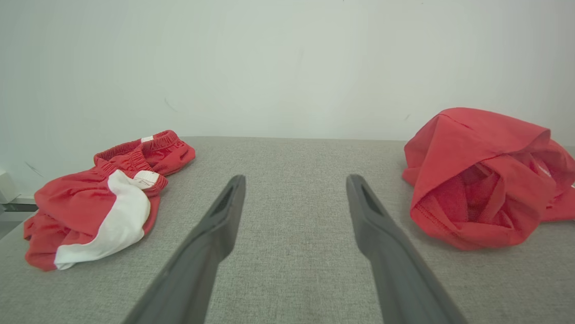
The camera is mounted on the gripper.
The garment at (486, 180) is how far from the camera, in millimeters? Looks like 217 mm.
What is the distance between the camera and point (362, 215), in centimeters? The depth is 8.8 cm.
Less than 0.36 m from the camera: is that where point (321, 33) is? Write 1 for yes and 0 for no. 0
